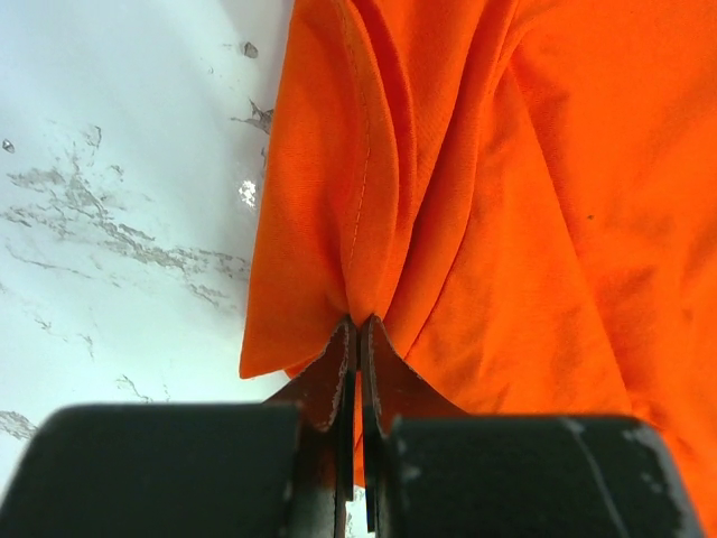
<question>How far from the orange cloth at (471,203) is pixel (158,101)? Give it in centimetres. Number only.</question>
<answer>10.4</answer>
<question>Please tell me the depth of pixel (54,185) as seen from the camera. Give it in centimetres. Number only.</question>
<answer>13.9</answer>
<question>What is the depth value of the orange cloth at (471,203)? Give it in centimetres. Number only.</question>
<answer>14.9</answer>
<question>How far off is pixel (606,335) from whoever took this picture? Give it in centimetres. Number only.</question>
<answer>18.0</answer>
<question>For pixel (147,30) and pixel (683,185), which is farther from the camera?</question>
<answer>pixel (683,185)</answer>
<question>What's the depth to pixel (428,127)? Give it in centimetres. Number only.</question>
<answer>13.7</answer>
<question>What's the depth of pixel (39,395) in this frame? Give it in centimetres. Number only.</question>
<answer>16.8</answer>
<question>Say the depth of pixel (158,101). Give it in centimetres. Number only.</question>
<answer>13.3</answer>
